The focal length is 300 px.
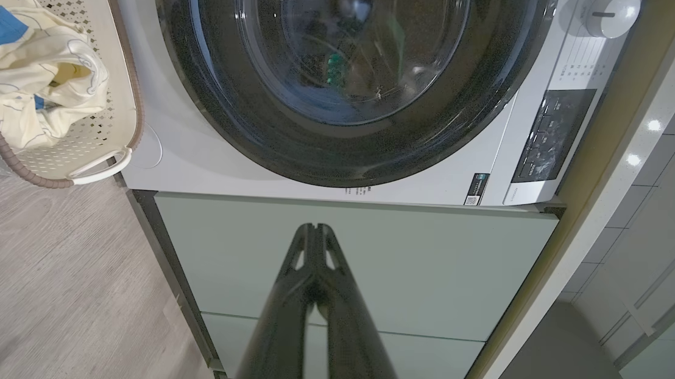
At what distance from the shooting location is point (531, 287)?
0.65 metres

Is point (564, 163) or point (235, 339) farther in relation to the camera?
point (235, 339)

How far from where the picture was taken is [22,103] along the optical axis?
1.054 ft

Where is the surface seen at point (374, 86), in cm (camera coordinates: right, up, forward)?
(5.6, 15.7, 45.5)

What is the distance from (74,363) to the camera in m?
0.50

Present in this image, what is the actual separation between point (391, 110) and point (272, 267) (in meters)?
0.44

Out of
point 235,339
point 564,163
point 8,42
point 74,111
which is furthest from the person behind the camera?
point 235,339

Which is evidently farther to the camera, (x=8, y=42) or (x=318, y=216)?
(x=318, y=216)

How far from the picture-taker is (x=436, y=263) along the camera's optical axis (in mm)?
623

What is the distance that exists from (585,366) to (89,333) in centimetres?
185.1

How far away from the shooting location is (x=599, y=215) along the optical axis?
0.51 metres

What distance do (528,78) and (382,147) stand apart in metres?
0.22

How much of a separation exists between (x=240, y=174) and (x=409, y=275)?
411 millimetres

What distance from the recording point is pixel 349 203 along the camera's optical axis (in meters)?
0.56

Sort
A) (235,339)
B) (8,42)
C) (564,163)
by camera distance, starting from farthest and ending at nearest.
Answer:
(235,339) → (564,163) → (8,42)

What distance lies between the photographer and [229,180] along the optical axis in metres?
0.55

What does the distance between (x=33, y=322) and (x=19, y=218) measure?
17.5 cm

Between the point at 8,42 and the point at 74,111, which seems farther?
the point at 74,111

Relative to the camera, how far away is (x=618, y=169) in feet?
1.49

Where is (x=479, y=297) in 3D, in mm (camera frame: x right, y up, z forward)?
(310, -240, 671)

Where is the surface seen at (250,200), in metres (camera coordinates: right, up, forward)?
(-0.172, -0.023, 0.576)

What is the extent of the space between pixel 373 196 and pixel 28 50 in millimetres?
520

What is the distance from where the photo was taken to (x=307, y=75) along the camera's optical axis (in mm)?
459
